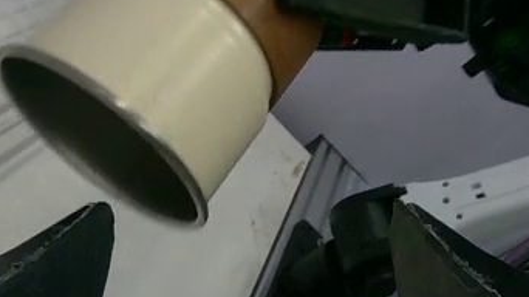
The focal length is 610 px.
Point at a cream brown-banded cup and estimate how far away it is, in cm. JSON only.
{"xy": [153, 79], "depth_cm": 15.3}
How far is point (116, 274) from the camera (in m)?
0.478
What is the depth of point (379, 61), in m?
0.800
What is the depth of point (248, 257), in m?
0.609
